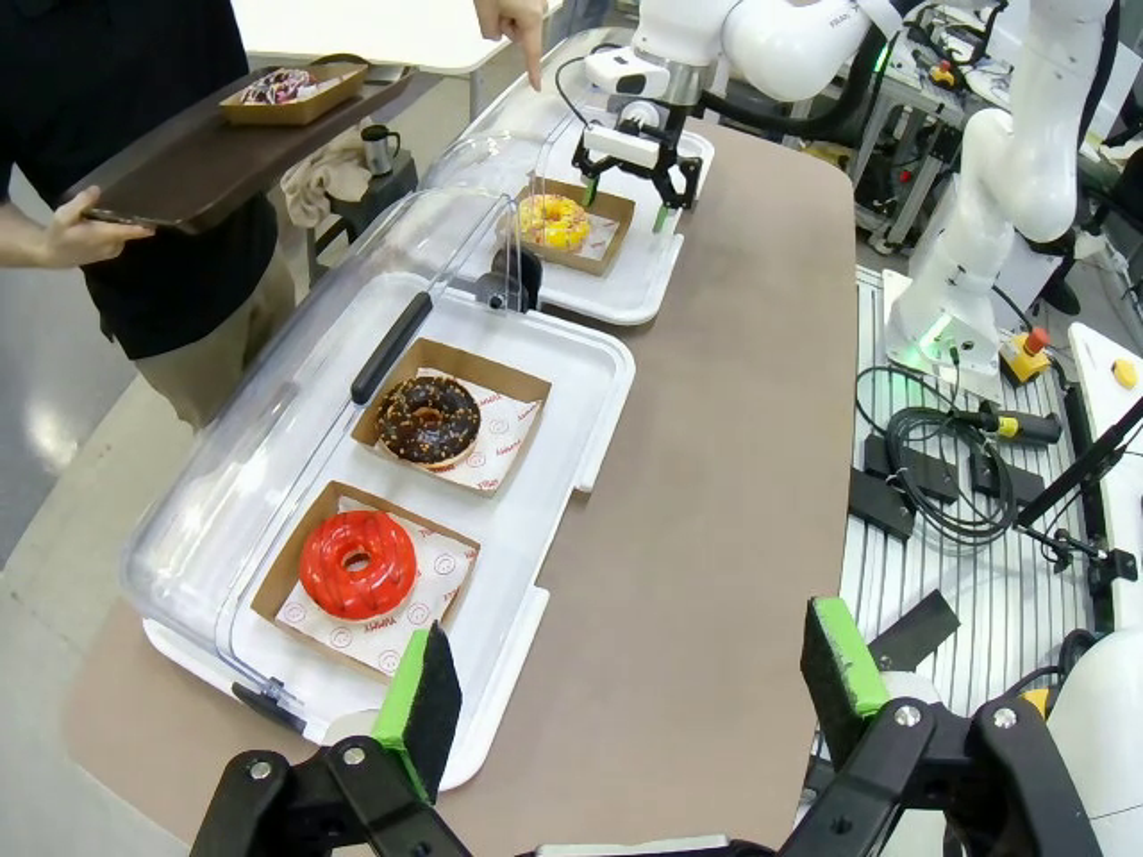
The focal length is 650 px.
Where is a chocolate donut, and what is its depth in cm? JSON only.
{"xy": [431, 418], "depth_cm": 57.0}
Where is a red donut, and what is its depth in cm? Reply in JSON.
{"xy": [359, 561], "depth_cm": 48.9}
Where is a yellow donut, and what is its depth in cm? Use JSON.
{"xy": [554, 222], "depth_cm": 74.9}
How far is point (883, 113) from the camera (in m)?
1.989
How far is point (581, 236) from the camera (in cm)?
74.9
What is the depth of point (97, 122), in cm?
46.4
